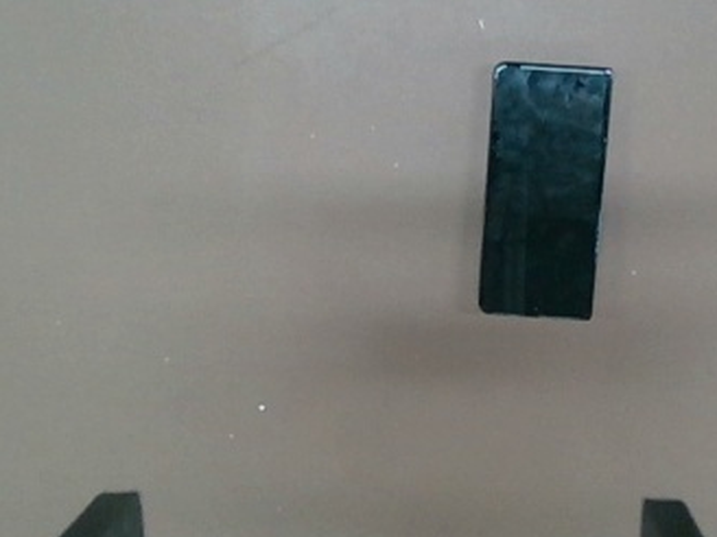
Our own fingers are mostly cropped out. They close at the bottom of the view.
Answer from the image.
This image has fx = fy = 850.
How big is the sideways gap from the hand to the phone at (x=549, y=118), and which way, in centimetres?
My estimate is 7.1 centimetres to the right.
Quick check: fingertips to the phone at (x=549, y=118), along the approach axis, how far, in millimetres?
Around 358 millimetres forward.
